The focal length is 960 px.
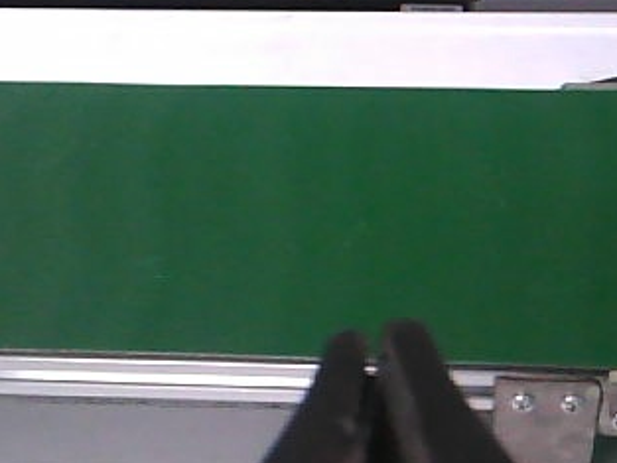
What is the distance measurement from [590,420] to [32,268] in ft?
0.67

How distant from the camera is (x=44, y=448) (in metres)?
0.40

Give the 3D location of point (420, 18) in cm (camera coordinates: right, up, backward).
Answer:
(6.9, 13.2, -58.6)

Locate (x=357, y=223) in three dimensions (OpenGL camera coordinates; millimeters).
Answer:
(19, 3, -366)

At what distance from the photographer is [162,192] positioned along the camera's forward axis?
1.279 ft

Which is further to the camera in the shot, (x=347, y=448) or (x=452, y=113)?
(x=452, y=113)

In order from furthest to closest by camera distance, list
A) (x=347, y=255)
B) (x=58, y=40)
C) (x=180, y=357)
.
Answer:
1. (x=58, y=40)
2. (x=347, y=255)
3. (x=180, y=357)

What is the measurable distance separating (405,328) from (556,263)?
0.800ft

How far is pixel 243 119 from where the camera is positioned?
416 millimetres

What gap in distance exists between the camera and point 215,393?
13.48 inches

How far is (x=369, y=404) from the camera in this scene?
9.5cm

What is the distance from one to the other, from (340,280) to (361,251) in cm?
1.6

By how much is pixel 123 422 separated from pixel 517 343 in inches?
6.63

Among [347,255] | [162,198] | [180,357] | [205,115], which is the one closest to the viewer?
[180,357]

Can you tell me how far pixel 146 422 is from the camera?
0.40 meters

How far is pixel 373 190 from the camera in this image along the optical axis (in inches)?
14.90

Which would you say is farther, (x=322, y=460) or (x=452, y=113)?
(x=452, y=113)

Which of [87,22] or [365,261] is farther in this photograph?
[87,22]

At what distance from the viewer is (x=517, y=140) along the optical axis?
390 mm

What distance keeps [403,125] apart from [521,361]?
12.8cm

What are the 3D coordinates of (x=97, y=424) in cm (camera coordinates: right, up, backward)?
(-8.3, -7.6, -40.3)

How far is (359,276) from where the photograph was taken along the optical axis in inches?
13.68

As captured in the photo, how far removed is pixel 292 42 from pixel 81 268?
0.843 feet
